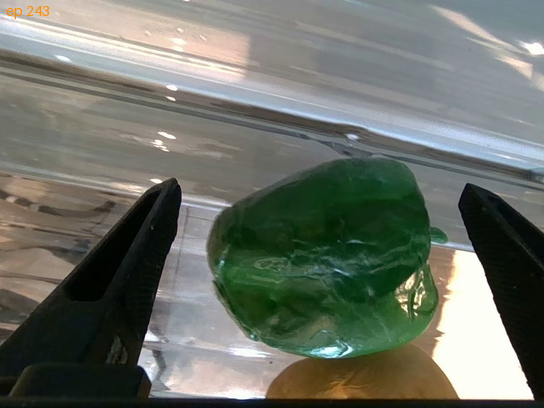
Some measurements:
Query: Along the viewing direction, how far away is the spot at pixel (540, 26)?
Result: 22.3 cm
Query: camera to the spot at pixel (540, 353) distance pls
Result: 8.3 cm
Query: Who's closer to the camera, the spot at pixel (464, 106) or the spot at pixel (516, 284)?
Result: The spot at pixel (516, 284)
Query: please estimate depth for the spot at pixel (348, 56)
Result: 21.1 cm
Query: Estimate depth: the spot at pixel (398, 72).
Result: 21.8 cm
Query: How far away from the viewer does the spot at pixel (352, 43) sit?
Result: 20.9 cm
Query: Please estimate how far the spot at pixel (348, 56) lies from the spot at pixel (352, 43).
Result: 0.8 cm
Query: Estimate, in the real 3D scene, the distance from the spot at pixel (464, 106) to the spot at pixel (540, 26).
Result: 7.0 cm
